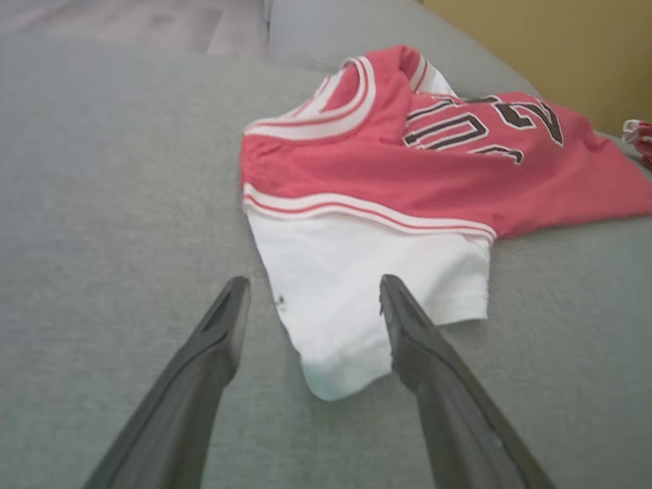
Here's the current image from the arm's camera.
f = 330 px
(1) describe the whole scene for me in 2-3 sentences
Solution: A red shirt with white sleeve fabric and striped trim lies loosely on a grey-green surface, with part of its printed front showing. Two dark gripper fingers reach in from the bottom of the frame. Behind it there is a mustard-yellow area at the top right and some pale flooring at the top left.
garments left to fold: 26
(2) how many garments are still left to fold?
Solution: There are 26 garments left to fold.
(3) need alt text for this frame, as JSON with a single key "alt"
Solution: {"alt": "A red and white shirt with dark-outlined lettering lying on a grey-green surface in front of two gripper fingers"}
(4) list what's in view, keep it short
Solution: red and white shirt, grey-green surface, two gripper fingers, mustard-yellow area, bit of pale floor
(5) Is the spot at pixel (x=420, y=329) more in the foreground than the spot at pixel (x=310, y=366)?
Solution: yes
